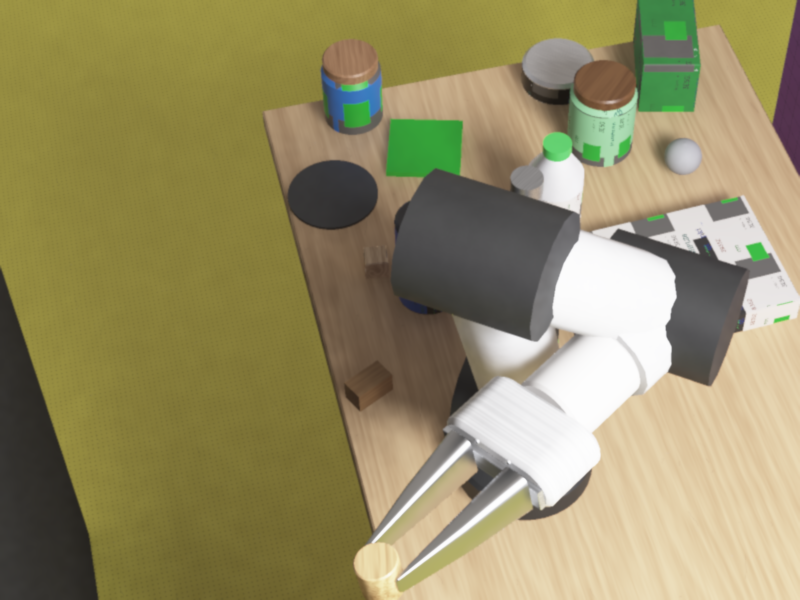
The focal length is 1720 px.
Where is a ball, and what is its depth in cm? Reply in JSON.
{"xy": [683, 156], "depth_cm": 192.1}
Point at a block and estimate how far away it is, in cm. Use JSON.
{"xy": [368, 385], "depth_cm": 175.1}
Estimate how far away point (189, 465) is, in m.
2.731
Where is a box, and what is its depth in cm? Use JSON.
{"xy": [666, 55], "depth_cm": 196.5}
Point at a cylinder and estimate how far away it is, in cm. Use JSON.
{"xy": [377, 571], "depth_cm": 129.9}
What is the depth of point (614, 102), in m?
1.882
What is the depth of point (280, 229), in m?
3.033
